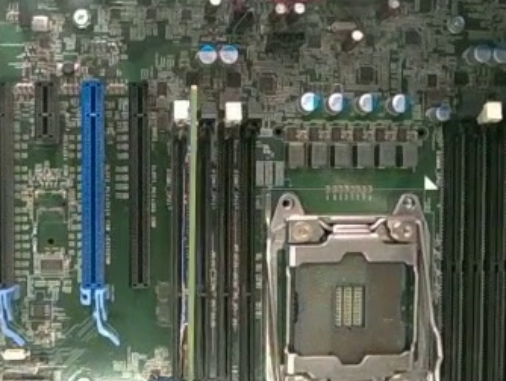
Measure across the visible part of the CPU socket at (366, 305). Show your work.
True span ≈ 7.7 cm
Opposite edges: (265, 305), (432, 305)
Apparent span = 432 - 265 = 167 px
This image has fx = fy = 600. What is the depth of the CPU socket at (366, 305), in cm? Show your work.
Depth = focal length * true span / apparent span = 600 * 7.7 / 167 = 27.7 cm
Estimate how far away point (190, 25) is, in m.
0.268
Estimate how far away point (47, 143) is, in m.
0.265
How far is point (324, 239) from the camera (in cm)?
26.7
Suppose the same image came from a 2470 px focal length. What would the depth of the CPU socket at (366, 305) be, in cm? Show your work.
Depth = focal length * true span / apparent span = 2470 * 7.7 / 167 = 113.9 cm
